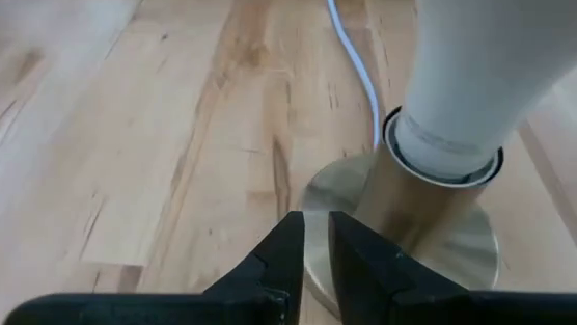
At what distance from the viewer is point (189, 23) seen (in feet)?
1.014

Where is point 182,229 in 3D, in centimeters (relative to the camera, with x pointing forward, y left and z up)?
(17.7, 5.6, -3.6)

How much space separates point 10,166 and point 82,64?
10.4 centimetres

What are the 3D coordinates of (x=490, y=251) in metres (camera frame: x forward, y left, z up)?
(0.160, -0.097, -0.043)

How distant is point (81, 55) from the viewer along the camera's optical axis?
27.8cm

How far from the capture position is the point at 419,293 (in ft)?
0.186

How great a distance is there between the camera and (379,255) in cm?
7.3

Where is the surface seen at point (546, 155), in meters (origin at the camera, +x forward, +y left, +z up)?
(0.212, -0.164, 0.005)

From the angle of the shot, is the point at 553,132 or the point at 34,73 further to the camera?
the point at 34,73

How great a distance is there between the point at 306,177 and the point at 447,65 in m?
0.118

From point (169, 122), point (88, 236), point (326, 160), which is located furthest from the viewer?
point (169, 122)

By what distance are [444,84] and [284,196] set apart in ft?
0.374

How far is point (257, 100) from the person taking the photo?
243 millimetres

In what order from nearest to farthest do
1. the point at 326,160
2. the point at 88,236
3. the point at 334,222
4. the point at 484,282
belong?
1. the point at 334,222
2. the point at 484,282
3. the point at 88,236
4. the point at 326,160

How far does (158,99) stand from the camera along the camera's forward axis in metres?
0.243

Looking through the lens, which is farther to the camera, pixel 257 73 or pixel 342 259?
pixel 257 73

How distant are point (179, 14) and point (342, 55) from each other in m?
0.163

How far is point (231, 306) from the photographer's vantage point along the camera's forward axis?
35mm

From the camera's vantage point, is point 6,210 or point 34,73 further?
point 34,73

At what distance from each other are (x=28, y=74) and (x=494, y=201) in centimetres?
34.1

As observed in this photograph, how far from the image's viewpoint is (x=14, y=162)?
206 mm

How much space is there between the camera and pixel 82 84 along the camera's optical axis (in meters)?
0.254

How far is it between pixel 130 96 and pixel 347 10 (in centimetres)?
21.4
